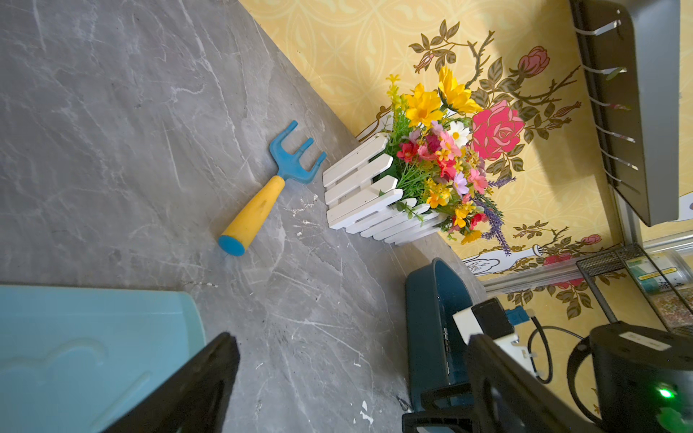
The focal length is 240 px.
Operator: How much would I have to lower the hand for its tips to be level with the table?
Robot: About 150mm
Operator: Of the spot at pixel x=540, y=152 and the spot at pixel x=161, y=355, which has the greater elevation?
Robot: The spot at pixel x=540, y=152
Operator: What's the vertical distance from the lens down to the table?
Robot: About 223mm
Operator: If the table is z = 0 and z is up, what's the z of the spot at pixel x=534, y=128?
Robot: About 288mm
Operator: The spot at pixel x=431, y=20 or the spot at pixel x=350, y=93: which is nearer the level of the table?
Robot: The spot at pixel x=350, y=93
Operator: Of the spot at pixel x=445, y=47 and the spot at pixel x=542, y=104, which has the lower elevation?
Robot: The spot at pixel x=445, y=47
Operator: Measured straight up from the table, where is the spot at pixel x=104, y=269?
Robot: About 0mm
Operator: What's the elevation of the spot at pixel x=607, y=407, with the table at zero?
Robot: About 212mm
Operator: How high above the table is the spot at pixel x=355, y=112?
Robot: About 22mm
